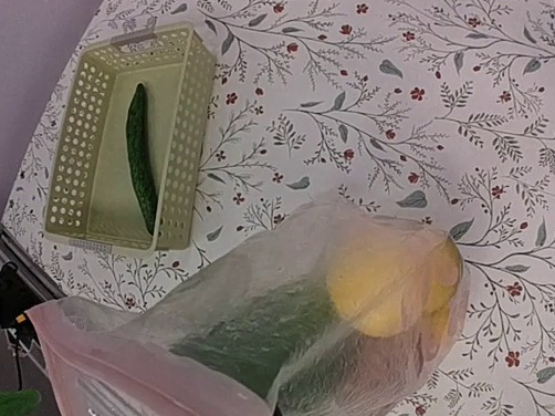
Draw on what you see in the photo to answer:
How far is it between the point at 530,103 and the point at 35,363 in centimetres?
84.5

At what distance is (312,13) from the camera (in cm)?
46.3

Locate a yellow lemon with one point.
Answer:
(384, 283)

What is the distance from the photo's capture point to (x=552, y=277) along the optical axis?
1.082 ft

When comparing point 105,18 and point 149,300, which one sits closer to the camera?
point 149,300

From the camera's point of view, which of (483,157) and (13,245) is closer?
(483,157)

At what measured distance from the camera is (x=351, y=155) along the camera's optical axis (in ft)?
1.38

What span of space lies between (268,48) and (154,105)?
18.5 centimetres

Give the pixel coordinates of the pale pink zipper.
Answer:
(157, 383)

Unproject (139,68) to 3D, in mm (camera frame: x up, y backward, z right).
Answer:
(220, -534, -211)

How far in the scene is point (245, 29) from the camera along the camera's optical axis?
0.49 m

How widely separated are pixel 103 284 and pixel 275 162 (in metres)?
0.31

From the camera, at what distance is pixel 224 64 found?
1.617 ft

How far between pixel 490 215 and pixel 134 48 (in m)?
0.50

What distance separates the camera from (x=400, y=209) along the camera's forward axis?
15.55 inches

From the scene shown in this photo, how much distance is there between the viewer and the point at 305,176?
0.43 m

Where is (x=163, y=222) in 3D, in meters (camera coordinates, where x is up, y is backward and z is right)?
(-0.016, -0.407, -0.127)

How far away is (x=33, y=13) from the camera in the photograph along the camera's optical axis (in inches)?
21.44

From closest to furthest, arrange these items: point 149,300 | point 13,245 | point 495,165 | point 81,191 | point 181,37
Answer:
point 495,165, point 181,37, point 149,300, point 81,191, point 13,245
